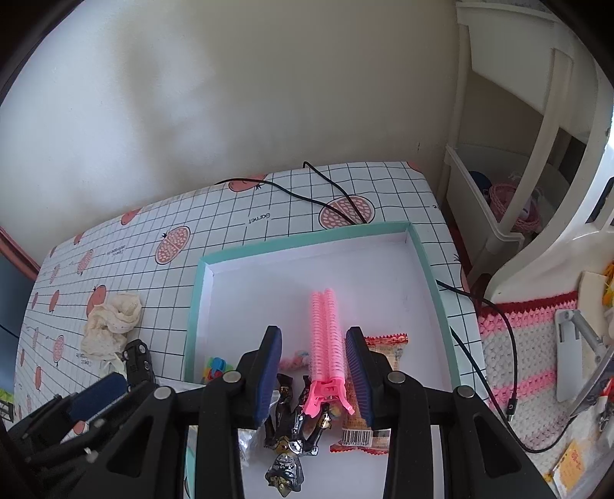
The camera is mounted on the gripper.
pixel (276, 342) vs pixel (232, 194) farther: pixel (232, 194)
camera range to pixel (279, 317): 22.0 centimetres
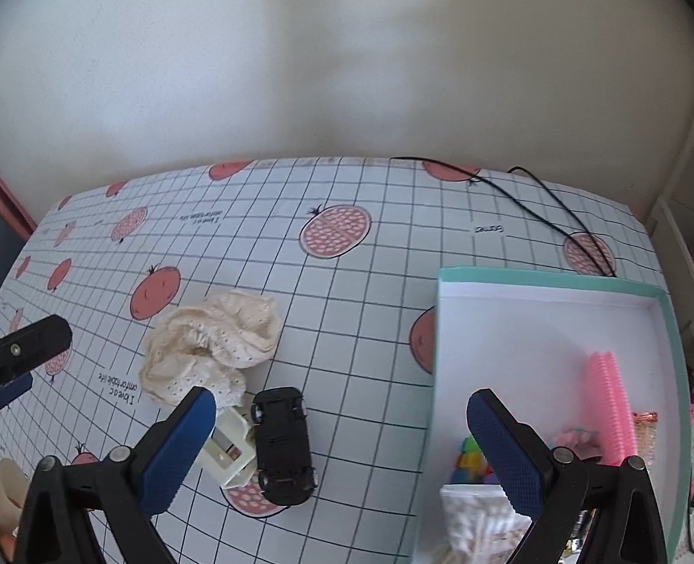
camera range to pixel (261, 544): 13.6 centimetres
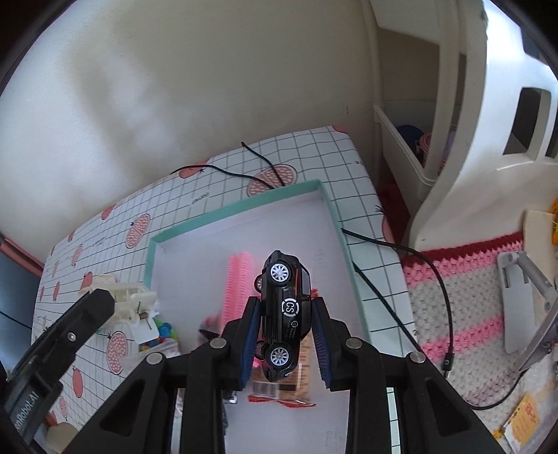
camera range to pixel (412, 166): 22.6 centimetres
